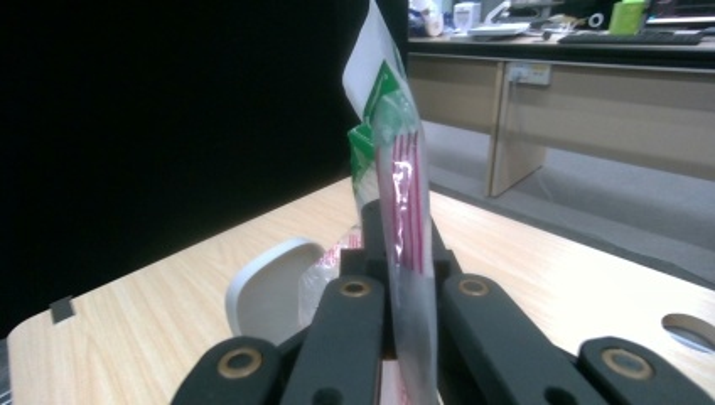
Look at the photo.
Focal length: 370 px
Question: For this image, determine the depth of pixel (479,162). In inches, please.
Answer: Close to 92.1 inches.

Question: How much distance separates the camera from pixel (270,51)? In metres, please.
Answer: 1.007 metres.

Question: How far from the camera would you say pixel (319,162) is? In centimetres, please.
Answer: Roughly 122.6 centimetres from the viewpoint.

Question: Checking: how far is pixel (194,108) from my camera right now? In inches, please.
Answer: Depth: 36.4 inches.

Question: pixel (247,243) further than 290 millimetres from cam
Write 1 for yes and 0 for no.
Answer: 1

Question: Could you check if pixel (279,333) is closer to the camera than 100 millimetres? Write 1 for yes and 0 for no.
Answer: 0

